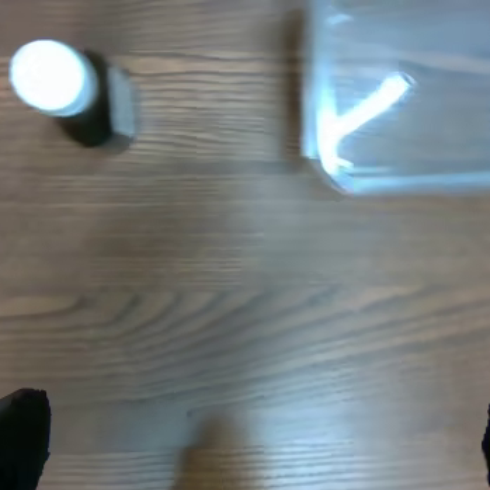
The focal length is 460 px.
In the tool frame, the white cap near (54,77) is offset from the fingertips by 9.0cm left, 5.4cm up and 13.7cm forward.
